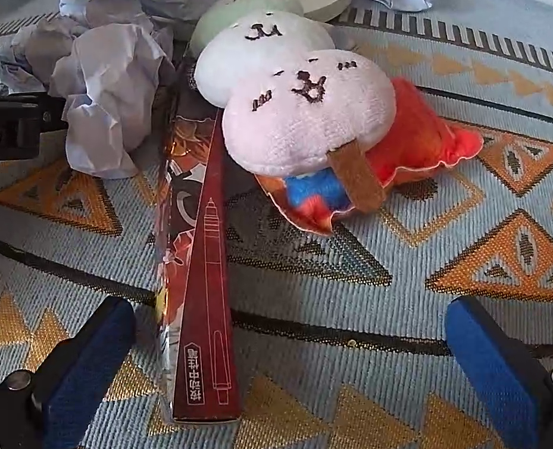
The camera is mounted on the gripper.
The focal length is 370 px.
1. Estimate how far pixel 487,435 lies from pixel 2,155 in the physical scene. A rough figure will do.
18cm
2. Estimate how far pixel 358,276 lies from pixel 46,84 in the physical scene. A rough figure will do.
15cm
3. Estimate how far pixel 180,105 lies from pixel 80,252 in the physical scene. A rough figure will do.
6cm
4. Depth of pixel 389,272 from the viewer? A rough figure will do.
10cm
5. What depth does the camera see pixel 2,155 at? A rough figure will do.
11cm
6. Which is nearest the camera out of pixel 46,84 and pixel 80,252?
pixel 80,252
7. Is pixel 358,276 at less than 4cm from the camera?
no
